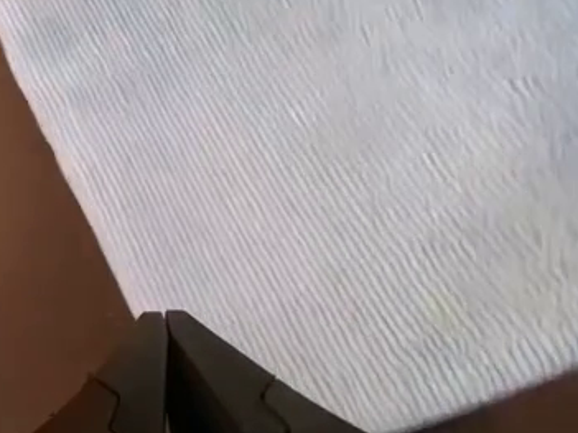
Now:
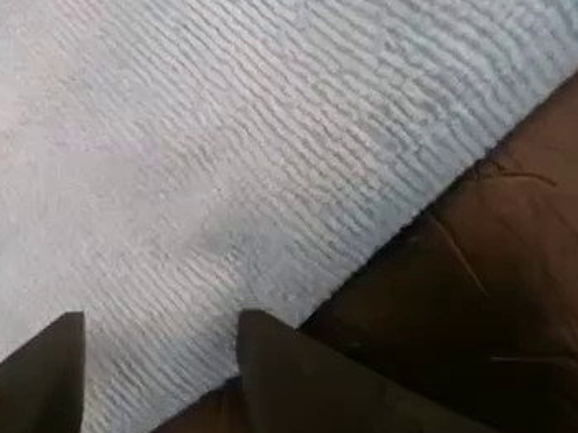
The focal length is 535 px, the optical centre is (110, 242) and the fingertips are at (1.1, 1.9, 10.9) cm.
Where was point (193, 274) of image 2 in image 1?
[388, 349]
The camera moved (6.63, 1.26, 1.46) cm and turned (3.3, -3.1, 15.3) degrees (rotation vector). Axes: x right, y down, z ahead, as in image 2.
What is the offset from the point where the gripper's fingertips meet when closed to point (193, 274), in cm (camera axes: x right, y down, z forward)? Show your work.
In image 1: (388, 349)
Lens distortion: small
Without the rotation = (388, 349) rotated by (-3.3, 3.1, -15.3) degrees = (452, 300)
Disparity in x = 452 - 193 = 259 px
Pixels from centre = 452 - 110 = 342 px
Depth = (focal length · move right - pixels from centre · move ahead) / disparity = (535 · 6.63 - 342 · 1.46) / 259 = (3547.05 - 499.32) / 259 = 3047.73 / 259 = 11.8 cm
Right of the camera = (x - centre x) · depth / focal length = (193 - 110) · 11.8 / 535 = 1.8 cm
Down from the camera = (y - centre y) · depth / focal length = (274 - 242) · 11.8 / 535 = 0.7 cm
From the fingertips = (right, down, depth) - fingertips = (1.8, 0.7, 11.8) - (1.1, 1.9, 10.9) = (0.7, -1.2, 0.9) cm
Is that point where the fingertips would close? maybe
